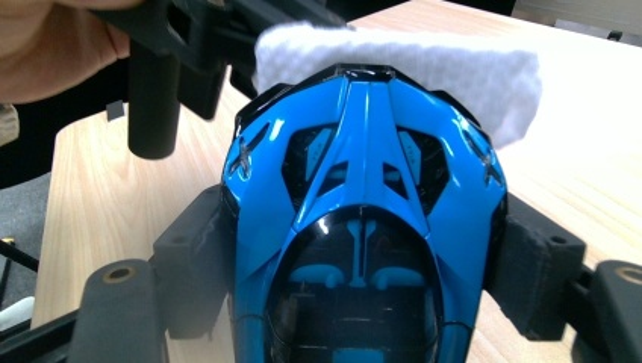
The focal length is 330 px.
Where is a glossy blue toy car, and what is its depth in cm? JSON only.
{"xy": [364, 183], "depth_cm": 6.6}
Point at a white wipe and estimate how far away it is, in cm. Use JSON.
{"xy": [482, 68], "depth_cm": 8.6}
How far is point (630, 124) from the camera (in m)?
0.27
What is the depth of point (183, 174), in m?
0.31
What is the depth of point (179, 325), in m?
0.07
